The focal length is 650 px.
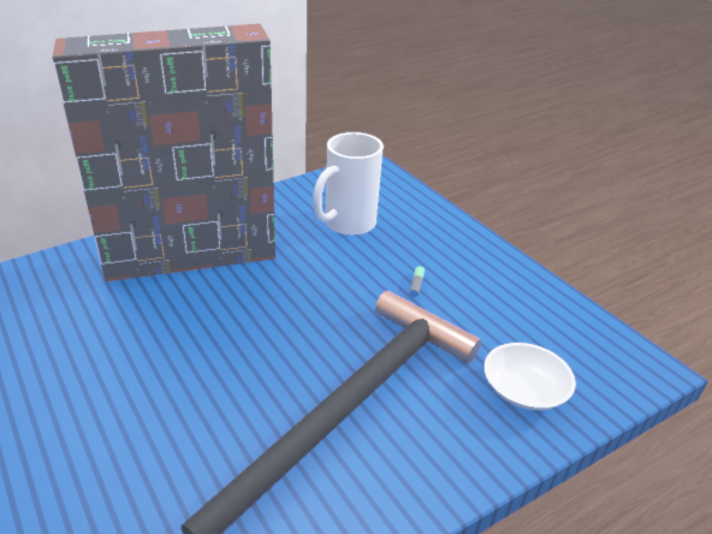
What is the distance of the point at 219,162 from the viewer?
67.3 centimetres

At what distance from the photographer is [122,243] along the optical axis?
27.35 inches

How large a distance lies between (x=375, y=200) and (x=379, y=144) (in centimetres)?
6.7

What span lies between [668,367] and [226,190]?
47.8 cm

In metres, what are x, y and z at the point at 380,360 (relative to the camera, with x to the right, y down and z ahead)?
(0.022, 0.087, 0.614)

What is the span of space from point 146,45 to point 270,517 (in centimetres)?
43.1

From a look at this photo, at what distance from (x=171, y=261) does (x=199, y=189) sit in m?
0.098

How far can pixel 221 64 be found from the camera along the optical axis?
2.008ft

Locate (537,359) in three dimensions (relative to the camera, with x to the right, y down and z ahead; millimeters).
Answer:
(173, 89, 648)

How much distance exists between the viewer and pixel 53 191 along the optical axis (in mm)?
973

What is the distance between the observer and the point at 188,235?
714 millimetres

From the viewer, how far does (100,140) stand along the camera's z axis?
61.9 cm

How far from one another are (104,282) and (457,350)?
397 millimetres

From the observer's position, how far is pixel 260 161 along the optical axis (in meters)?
0.686

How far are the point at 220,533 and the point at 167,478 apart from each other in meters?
0.076

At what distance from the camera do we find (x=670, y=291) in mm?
2152

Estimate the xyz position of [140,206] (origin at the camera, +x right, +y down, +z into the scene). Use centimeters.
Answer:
(-22.9, -6.5, 67.5)

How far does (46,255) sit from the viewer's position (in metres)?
0.751
